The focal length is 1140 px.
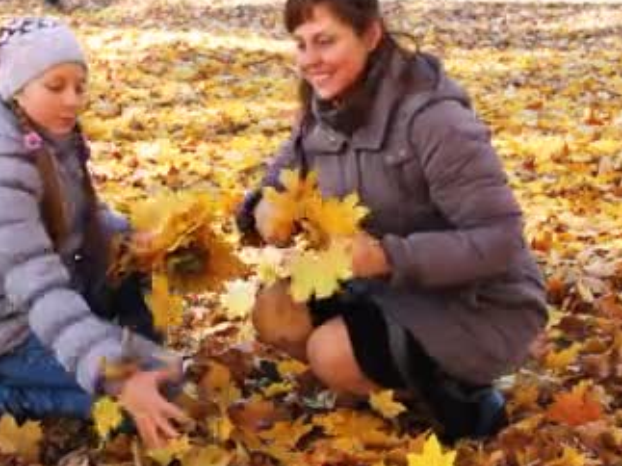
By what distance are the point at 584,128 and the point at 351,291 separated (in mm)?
4451

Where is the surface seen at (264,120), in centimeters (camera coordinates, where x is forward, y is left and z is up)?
(775, 31, 76)

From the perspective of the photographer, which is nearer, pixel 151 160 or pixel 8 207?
pixel 8 207

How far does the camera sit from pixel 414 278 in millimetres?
2848

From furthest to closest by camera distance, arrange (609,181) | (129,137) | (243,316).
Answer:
(129,137), (609,181), (243,316)

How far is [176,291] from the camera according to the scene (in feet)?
10.3

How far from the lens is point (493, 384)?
131 inches

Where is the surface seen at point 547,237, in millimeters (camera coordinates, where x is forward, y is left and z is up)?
(4917, -1000, -21)

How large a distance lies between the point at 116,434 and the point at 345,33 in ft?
4.12

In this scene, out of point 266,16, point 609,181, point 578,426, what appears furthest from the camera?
point 266,16

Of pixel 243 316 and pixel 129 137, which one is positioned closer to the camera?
pixel 243 316

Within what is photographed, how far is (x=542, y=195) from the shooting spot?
229 inches

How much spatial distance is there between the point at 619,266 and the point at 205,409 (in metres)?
2.02

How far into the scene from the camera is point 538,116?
7.85 metres

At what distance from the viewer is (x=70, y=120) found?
3.06 m

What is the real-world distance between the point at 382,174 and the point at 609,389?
1.11 meters

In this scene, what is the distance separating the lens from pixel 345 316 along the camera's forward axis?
317cm

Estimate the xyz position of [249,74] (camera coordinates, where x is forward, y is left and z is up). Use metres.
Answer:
(9.83, 0.53, 1.37)

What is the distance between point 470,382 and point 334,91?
2.82ft

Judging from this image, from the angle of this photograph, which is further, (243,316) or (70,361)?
(243,316)

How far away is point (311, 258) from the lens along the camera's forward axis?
2.77 m

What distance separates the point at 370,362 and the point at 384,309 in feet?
0.49

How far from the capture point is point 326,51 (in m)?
2.96
